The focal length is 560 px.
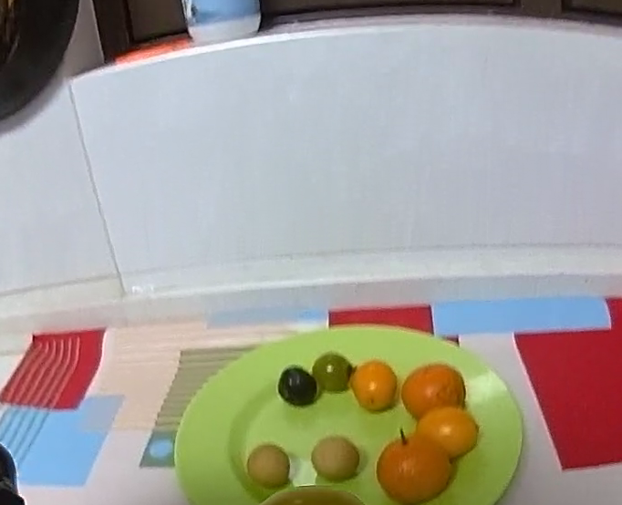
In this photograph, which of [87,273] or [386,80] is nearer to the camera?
[386,80]

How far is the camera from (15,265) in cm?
49.5

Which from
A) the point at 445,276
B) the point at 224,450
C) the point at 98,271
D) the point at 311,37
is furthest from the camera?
the point at 98,271

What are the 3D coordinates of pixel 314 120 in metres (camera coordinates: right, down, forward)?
(0.002, -0.102, 0.426)

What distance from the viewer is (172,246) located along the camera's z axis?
1.571 ft

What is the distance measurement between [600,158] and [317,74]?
0.233 m

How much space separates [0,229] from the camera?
0.478m

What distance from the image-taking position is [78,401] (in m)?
0.421

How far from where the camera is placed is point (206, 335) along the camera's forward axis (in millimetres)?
465

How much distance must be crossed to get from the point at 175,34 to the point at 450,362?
0.359 meters

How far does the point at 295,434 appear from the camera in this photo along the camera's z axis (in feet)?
1.151

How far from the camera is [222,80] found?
417 mm

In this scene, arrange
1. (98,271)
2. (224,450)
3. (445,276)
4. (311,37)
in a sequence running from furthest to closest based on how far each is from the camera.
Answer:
(98,271)
(445,276)
(311,37)
(224,450)

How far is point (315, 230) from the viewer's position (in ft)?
1.524

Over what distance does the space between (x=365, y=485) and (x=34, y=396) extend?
297 mm

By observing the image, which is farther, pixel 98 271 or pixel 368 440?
pixel 98 271

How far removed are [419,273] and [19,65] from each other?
1.197 ft

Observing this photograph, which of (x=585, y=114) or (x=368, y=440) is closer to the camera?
(x=368, y=440)

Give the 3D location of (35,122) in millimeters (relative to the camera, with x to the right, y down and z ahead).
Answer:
(-231, -123, 434)

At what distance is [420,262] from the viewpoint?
0.464m

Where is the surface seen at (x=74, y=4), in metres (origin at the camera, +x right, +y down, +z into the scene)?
(-0.179, -0.204, 0.384)

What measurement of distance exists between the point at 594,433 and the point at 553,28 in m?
0.302

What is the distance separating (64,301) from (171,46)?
0.253 meters
